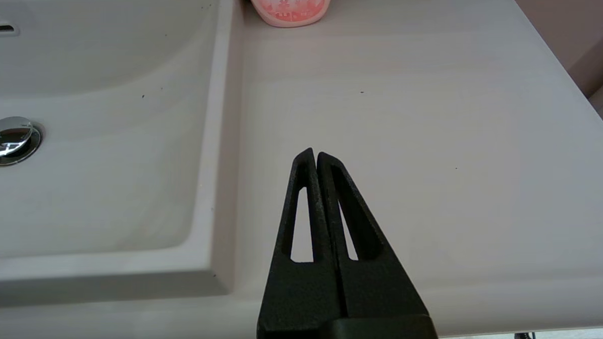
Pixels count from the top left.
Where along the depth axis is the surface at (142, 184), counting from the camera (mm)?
About 343 millimetres from the camera.
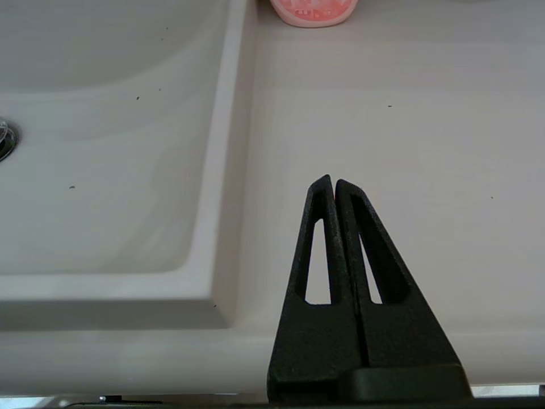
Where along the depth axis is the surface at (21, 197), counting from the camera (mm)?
About 389 millimetres from the camera.
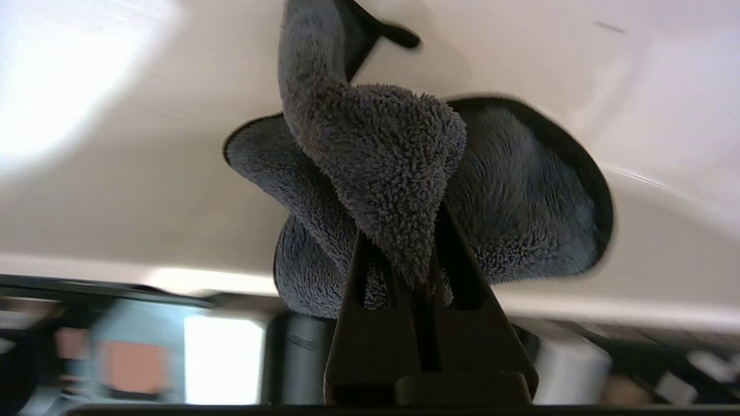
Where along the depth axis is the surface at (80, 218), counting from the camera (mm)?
About 251 millimetres from the camera.
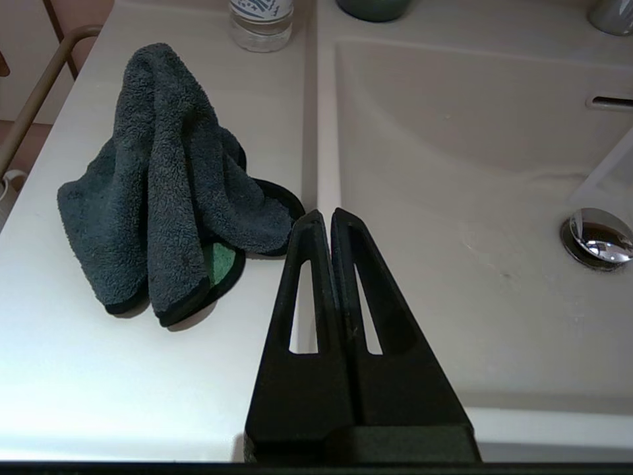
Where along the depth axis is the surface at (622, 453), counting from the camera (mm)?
About 204 millimetres from the camera.
